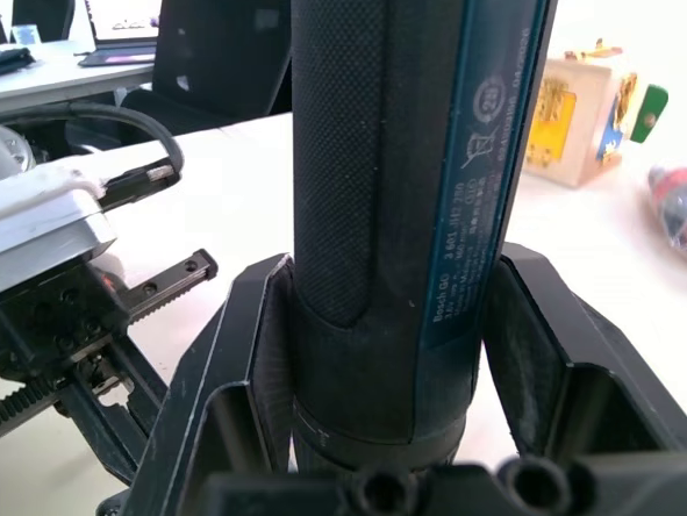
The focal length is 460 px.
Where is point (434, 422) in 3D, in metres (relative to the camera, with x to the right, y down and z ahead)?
(0.017, 0.031, 0.086)

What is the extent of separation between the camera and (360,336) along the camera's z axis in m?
0.075

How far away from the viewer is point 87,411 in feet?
0.484

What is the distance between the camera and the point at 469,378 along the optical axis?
0.088 metres

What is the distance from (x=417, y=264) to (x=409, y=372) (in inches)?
0.83

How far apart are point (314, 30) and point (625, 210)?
0.436m

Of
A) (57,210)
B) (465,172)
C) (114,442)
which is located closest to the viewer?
(465,172)

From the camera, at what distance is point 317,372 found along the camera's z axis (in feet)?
0.272

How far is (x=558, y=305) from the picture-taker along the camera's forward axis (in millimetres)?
69

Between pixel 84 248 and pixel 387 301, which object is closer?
pixel 387 301

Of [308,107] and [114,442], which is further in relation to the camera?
[114,442]

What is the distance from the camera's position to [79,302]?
0.153 m

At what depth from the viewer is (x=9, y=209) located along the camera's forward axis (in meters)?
0.109

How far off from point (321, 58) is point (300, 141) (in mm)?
13

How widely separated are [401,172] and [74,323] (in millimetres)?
138

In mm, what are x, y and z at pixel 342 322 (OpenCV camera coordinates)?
(0, 11, 75)

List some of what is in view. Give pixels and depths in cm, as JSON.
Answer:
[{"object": "screwdriver", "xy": [399, 170], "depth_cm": 6.2}]

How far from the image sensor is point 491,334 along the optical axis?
8.5 cm
